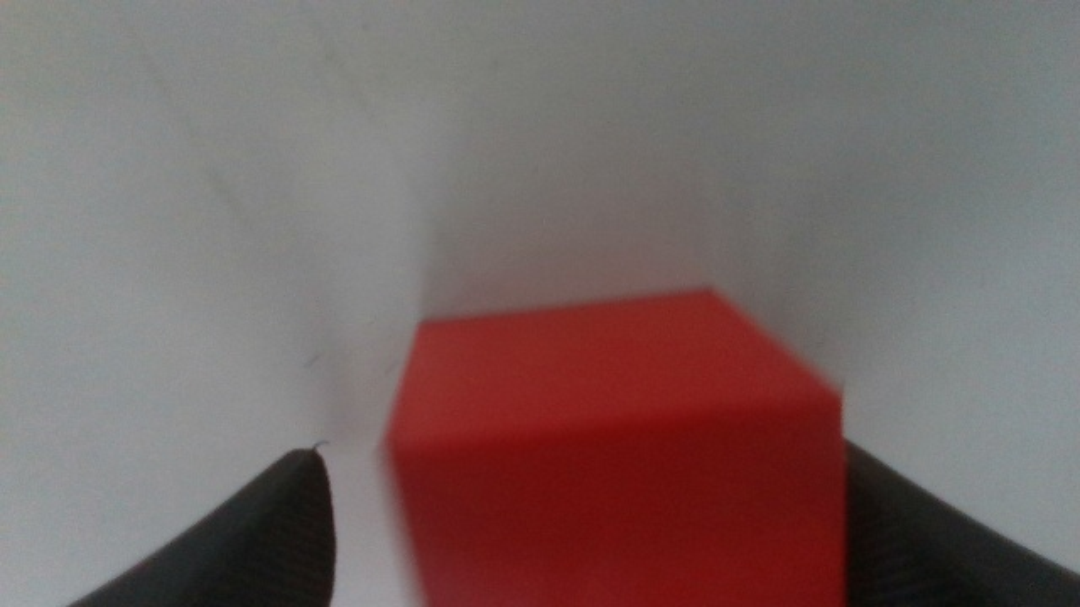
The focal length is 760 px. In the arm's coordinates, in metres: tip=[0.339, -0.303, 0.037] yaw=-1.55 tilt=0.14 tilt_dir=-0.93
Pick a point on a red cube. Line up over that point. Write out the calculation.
Red cube: pixel (616, 447)
Going straight down, the gripper lands at: (564, 502)
Gap right in the image: about 0.004 m
Gap up in the image: about 0.019 m
Image right, in the arm's axes = (cos(yaw), sin(yaw)) = (cos(-1.55), sin(-1.55)) = (0.021, -1.000)
Image up, in the arm's axes = (-sin(yaw), cos(yaw)) = (1.000, 0.021)
Move = gap right * image right + gap up * image up = 0.004 * (0.021, -1.000) + 0.019 * (1.000, 0.021) = (0.019, -0.004) m
Goal = tip + move = (0.339, -0.303) + (0.019, -0.004) = (0.358, -0.307) m
Length of the move = sqrt(0.019^2 + (-0.004)^2) = 0.019 m
Lined up before the move (within 0.02 m)? 0.019 < 0.02, so yes
